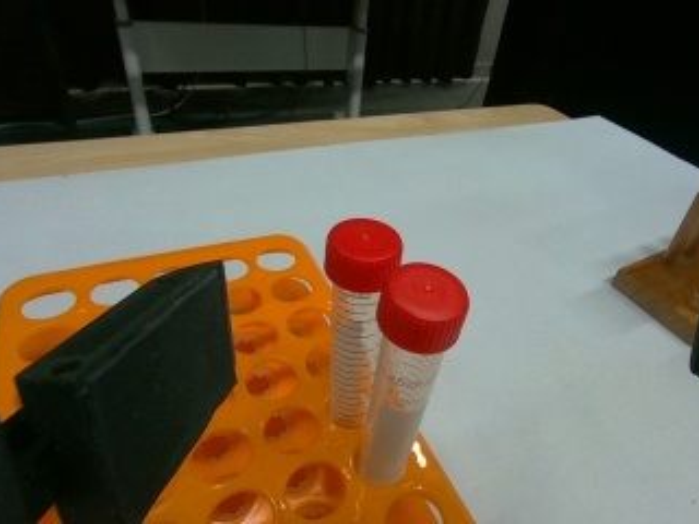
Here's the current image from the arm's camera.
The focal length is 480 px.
The distance from the camera to the red cap at (422, 311) is eleven centimetres.
The span of the red cap at (422, 311) from edge to edge is two centimetres.
